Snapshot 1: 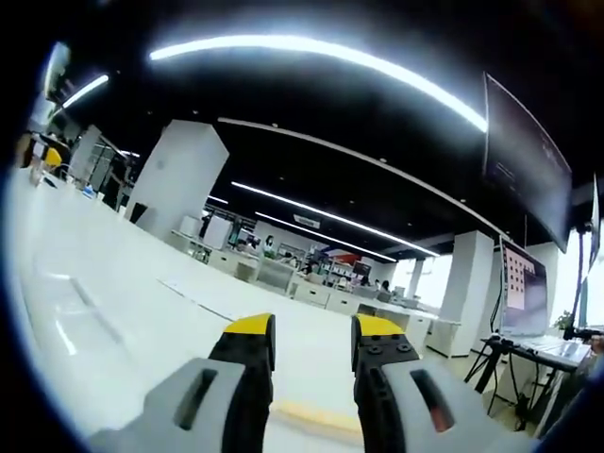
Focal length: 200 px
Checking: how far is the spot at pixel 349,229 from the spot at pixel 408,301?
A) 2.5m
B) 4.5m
A
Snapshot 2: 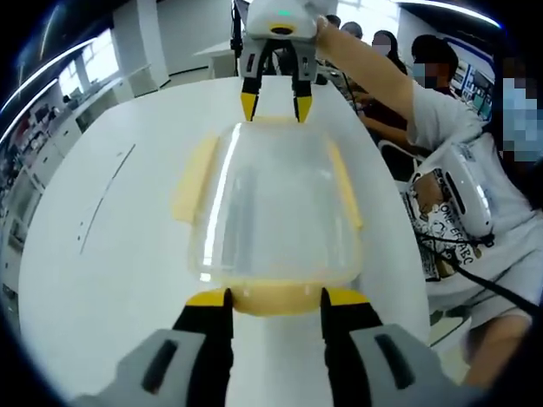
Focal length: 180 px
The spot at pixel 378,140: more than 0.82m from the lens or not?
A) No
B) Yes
A
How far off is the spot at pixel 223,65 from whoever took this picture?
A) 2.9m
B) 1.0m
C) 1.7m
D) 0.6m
C
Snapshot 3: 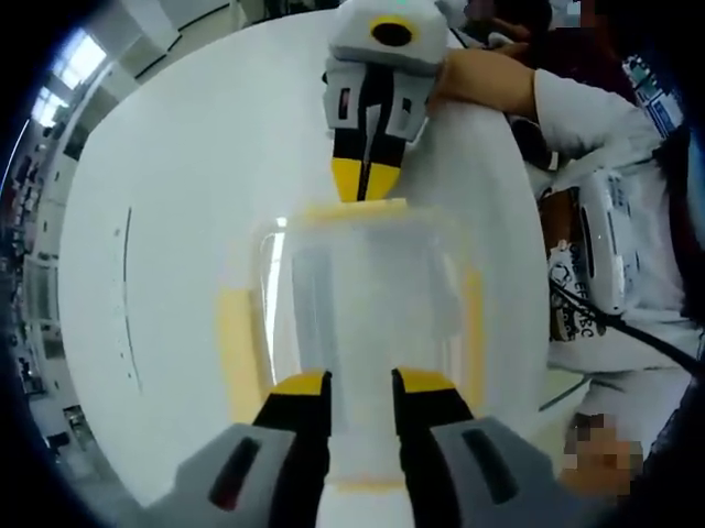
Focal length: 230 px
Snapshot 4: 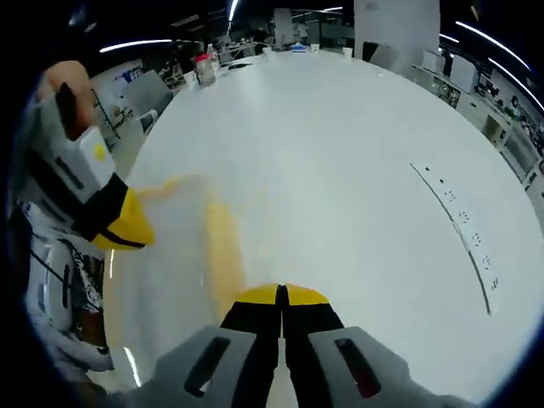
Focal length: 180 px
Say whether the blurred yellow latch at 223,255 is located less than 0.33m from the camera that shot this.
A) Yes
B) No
A
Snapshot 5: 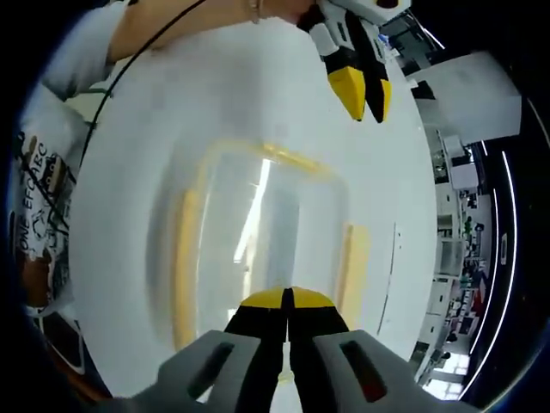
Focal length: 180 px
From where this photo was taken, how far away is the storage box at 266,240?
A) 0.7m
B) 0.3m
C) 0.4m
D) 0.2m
D
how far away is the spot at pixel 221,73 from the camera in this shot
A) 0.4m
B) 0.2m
B
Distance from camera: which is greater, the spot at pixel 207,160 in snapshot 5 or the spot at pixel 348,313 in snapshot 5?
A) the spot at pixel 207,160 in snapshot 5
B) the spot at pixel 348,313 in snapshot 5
B
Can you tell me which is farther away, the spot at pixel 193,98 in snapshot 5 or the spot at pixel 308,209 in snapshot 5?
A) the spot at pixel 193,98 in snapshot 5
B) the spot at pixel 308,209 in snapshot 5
B
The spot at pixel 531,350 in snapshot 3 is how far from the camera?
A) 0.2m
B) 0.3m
A
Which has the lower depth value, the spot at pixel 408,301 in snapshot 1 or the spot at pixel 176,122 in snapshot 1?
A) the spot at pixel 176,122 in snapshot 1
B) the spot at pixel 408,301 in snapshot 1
A
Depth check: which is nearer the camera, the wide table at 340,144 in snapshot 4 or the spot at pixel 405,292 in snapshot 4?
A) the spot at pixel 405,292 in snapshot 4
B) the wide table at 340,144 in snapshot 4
A
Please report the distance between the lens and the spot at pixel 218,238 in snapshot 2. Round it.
0.2m
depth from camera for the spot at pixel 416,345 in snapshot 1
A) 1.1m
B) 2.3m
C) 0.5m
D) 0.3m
B
